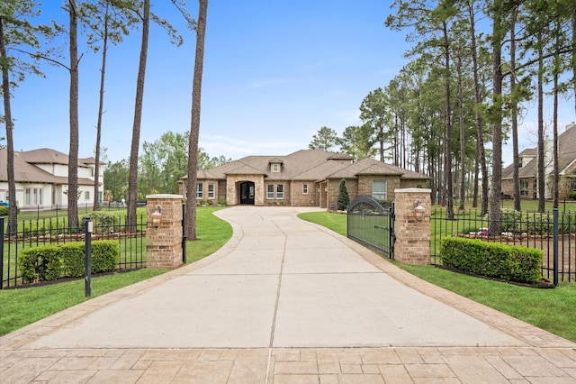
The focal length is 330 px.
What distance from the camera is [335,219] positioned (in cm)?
1941

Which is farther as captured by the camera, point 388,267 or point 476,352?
point 388,267

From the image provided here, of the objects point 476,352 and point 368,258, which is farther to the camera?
point 368,258

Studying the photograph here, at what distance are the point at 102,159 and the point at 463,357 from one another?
195 feet

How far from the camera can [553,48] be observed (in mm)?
8266

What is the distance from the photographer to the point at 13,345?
11.3 ft

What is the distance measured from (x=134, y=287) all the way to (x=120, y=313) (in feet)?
5.01

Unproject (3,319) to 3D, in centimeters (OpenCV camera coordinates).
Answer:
(-374, 167, 427)

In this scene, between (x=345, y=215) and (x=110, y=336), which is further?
(x=345, y=215)

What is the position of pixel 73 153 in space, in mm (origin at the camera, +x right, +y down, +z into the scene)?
(-8615, -1535, 13047)

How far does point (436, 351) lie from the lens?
10.7 feet

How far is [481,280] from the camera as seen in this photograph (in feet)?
20.7

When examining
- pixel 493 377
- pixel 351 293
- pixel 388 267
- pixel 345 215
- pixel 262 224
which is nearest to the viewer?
pixel 493 377

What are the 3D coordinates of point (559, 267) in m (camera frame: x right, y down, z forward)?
(6.55, 1.81, 7.84)

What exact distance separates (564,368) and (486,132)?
34279mm

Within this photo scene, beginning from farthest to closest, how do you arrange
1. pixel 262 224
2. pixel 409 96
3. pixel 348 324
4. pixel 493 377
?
pixel 409 96, pixel 262 224, pixel 348 324, pixel 493 377

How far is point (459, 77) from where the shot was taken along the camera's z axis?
2256 centimetres

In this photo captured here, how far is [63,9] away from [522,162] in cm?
4807

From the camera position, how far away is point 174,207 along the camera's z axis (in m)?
7.34

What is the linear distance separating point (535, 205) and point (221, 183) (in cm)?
2928

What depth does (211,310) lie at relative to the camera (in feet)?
14.7

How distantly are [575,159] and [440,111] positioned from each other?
13168 millimetres

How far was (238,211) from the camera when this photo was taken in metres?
26.5
